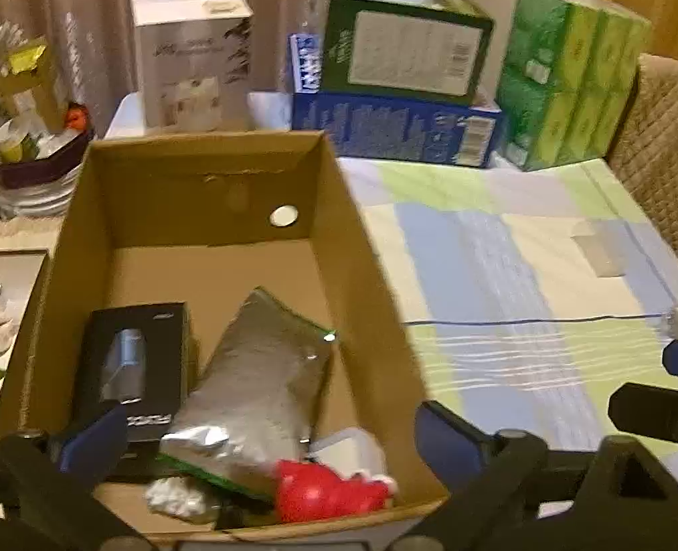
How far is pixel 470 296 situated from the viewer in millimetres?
501

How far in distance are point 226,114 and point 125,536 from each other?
59.7cm

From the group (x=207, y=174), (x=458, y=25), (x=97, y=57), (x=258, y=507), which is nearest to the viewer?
(x=258, y=507)

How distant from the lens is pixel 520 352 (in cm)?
46.1

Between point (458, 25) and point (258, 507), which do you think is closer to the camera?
point (258, 507)

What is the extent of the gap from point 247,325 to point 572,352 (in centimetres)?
32.9

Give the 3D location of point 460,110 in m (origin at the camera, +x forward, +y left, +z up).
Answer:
(0.607, -0.160, 0.210)

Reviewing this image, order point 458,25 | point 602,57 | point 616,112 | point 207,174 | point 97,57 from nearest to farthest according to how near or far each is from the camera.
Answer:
point 207,174
point 458,25
point 602,57
point 616,112
point 97,57

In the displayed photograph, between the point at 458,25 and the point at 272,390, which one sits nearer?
the point at 272,390

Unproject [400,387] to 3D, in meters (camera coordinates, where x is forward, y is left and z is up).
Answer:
(0.293, -0.038, -0.067)

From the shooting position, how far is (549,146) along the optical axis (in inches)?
26.94

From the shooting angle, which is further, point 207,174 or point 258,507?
point 207,174

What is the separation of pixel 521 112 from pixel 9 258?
0.809 meters

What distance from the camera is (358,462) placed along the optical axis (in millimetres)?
288

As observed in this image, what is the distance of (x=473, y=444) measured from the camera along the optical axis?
112 millimetres

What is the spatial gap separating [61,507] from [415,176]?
2.015 feet

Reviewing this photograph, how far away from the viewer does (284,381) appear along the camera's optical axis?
329mm

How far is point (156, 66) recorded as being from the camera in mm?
510

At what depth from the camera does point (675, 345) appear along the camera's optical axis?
213 millimetres

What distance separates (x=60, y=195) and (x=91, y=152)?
764 mm

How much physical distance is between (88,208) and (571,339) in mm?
481

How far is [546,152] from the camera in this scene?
0.690 meters

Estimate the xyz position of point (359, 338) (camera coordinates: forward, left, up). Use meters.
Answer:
(0.370, -0.015, -0.047)
